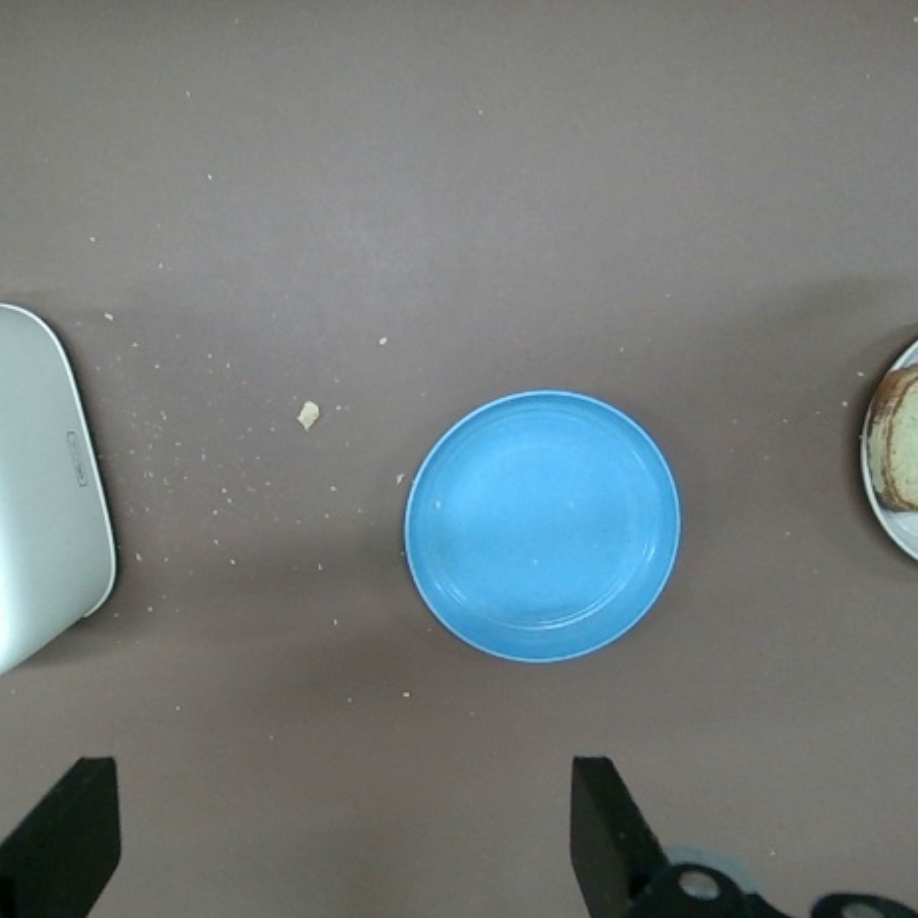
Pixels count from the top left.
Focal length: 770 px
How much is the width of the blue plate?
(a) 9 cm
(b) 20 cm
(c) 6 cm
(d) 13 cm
b
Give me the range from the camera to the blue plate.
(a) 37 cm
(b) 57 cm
b
